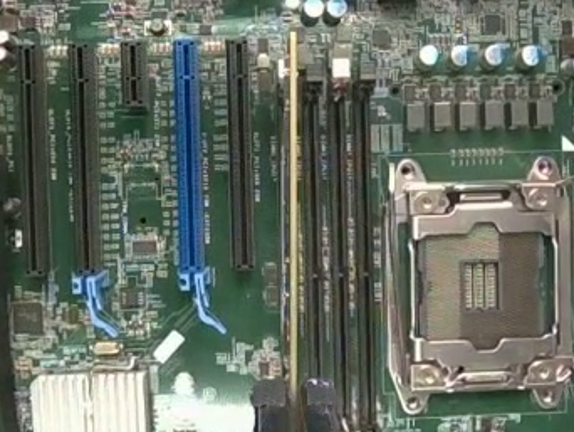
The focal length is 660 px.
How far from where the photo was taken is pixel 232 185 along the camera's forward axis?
0.27 metres

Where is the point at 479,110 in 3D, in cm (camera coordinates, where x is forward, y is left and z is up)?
(27.2, -7.8, 4.3)

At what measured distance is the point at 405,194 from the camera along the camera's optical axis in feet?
0.89

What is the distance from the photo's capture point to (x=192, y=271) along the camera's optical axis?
0.26 m

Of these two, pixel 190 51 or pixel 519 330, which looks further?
pixel 519 330

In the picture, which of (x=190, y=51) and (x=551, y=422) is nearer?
(x=190, y=51)

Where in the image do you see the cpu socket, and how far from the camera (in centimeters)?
(480, 273), 27.6 centimeters

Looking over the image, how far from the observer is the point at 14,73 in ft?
0.84

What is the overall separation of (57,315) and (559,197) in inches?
8.30

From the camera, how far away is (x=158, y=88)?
0.26m

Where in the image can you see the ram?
[294, 207]

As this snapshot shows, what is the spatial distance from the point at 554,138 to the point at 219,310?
0.510ft

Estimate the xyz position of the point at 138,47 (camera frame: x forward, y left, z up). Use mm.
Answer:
(253, 58, 66)

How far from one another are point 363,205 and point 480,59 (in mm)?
76

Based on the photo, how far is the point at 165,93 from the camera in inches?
10.38

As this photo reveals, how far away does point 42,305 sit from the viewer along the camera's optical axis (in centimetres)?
26.5

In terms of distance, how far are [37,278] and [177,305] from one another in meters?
0.06

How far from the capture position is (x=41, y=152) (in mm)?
258
